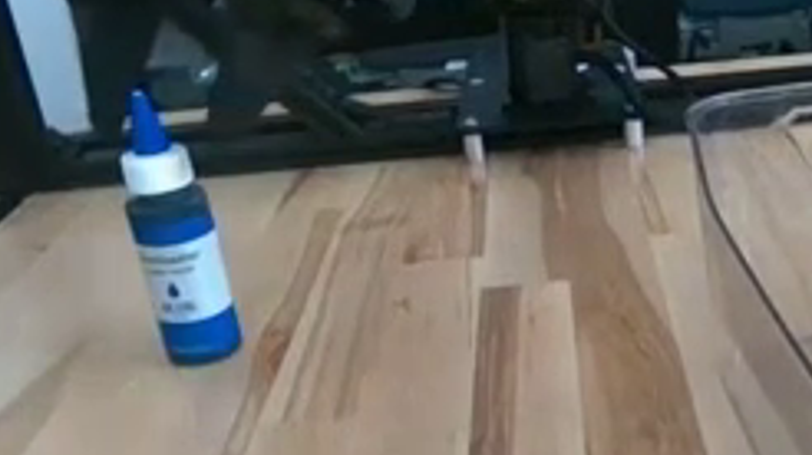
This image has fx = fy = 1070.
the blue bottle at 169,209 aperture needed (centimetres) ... 3.4
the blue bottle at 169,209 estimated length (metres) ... 0.120
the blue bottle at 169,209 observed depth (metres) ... 0.453
